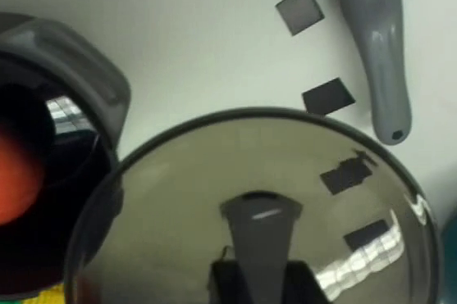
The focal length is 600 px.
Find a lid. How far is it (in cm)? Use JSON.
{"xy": [261, 186], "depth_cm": 17.4}
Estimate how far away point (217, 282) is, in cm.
15.4
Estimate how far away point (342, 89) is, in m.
0.328
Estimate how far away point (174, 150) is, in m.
0.173
